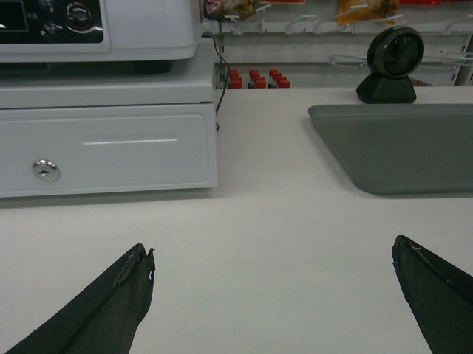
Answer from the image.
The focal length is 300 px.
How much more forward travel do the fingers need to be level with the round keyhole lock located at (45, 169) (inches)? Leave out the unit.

5.7

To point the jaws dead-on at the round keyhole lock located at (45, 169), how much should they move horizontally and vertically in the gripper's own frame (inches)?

6.8 left, then 1.9 down

